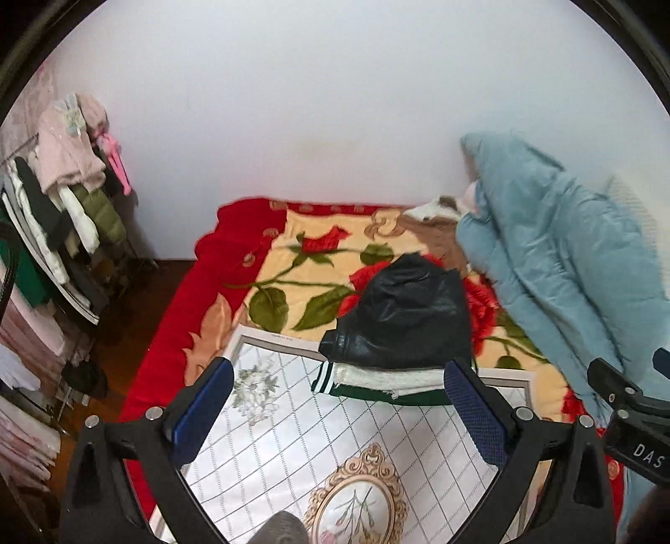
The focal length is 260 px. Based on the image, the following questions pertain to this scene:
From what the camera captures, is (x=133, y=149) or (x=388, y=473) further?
(x=133, y=149)

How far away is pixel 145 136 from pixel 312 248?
1.132m

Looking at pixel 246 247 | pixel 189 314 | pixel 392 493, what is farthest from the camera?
pixel 246 247

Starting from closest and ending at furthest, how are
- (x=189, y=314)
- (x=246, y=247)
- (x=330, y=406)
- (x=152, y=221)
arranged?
(x=330, y=406)
(x=189, y=314)
(x=246, y=247)
(x=152, y=221)

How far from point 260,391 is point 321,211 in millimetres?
807

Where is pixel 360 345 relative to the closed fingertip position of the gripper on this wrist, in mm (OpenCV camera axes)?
(54, 82, 338)

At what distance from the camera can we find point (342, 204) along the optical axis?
1124mm

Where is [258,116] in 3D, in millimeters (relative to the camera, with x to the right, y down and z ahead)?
(-298, -684, 850)

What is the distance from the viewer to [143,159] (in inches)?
40.19

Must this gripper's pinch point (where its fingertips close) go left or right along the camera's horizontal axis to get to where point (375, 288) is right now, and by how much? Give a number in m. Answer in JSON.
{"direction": "right", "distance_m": 0.093}

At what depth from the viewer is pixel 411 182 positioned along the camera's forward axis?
0.986 metres

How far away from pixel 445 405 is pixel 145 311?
1.707 m

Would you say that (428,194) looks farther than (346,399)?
Yes

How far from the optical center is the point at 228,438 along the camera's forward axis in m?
0.481

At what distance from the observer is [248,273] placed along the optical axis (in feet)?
2.813

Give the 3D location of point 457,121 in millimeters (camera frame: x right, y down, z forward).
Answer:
(483, -620, 745)

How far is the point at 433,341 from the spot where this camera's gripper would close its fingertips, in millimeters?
392

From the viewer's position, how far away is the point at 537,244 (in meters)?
0.596

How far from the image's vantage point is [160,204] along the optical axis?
124.4 cm

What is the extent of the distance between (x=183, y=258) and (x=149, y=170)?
68.6cm

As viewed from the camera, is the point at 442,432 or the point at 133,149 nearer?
the point at 442,432

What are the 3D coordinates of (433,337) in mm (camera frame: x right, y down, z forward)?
(199, 106, 463)

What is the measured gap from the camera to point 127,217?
1.360m

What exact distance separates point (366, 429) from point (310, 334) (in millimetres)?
294

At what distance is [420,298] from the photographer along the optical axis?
498 mm

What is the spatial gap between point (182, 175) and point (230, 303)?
0.846 metres

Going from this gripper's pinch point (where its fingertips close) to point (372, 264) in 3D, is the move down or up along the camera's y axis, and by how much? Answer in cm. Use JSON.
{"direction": "up", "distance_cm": 10.0}
